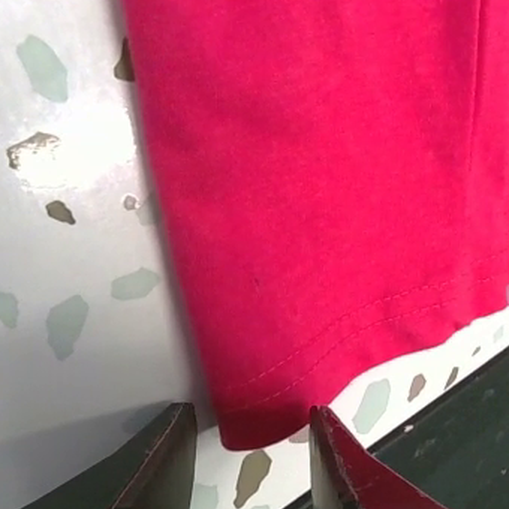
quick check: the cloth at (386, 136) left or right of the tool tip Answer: right
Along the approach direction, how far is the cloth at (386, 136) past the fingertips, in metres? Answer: 0.056
